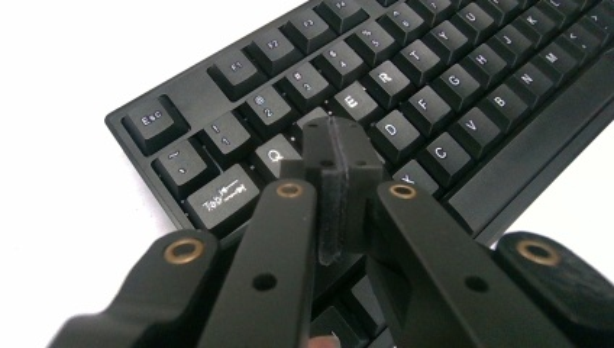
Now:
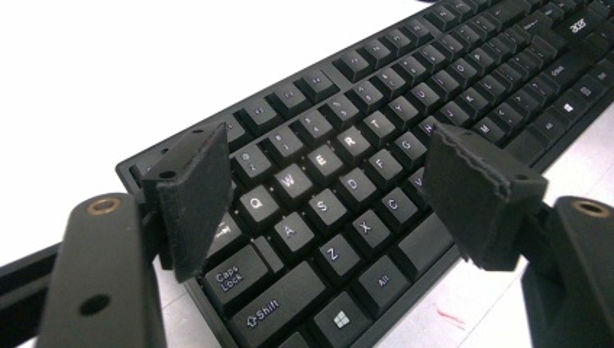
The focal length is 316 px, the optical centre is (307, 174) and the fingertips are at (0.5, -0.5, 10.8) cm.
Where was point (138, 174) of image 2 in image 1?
[132, 127]
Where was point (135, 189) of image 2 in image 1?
[131, 145]
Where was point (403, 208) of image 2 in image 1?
[453, 156]
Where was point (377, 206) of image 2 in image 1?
[419, 155]
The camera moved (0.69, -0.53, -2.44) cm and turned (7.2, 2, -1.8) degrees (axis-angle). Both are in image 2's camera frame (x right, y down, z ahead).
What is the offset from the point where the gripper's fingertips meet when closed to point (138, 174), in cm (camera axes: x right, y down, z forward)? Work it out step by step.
Match in image 1: (132, 127)
Lens distortion: small
Corrected for the turn = (132, 127) rotated by (-7.2, -2, 1.8) degrees = (120, 161)
Parallax in x = 120 − 138 = -18 px
Pixels from centre = 120 − 307 = -187 px
Depth = (focal length × move right − pixels from centre × move ahead) ÷ parallax = (316 × 0.69 − (-187) × (-2.44)) ÷ (-18) = (218.04 − 456.28) ÷ (-18) = -238.24 ÷ (-18) = 13.2 cm
Right of the camera = (x − centre x) × depth ÷ focal length = (138 − 307) × 13.2 ÷ 316 = -7.1 cm
Down from the camera = (y − centre y) × depth ÷ focal length = (174 − 174) × 13.2 ÷ 316 = 0.0 cm
Offset = (right, down, depth) − fingertips = (-7.1, 0.0, 13.2) − (0.5, -0.5, 10.8) = (-7.6, 0.5, 2.4) cm
Is that point where the fingertips would close? no
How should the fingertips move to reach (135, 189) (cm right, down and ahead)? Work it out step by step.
Match in image 1: (131, 145)
Lens distortion: small
Corrected for the turn = (131, 145) rotated by (-7.2, -2, 1.8) degrees = (118, 179)
Parallax in x = 118 − 135 = -17 px
Pixels from centre = 118 − 307 = -189 px
Depth = (focal length × move right − pixels from centre × move ahead) ÷ parallax = (316 × 0.69 − (-189) × (-2.44)) ÷ (-17) = (218.04 − 461.16) ÷ (-17) = -243.12 ÷ (-17) = 14.3 cm
Right of the camera = (x − centre x) × depth ÷ focal length = (135 − 307) × 14.3 ÷ 316 = -7.8 cm
Down from the camera = (y − centre y) × depth ÷ focal length = (189 − 174) × 14.3 ÷ 316 = 0.7 cm
Offset = (right, down, depth) − fingertips = (-7.8, 0.7, 14.3) − (0.5, -0.5, 10.8) = (-8.3, 1.2, 3.5) cm
Is that point where the fingertips would close? no
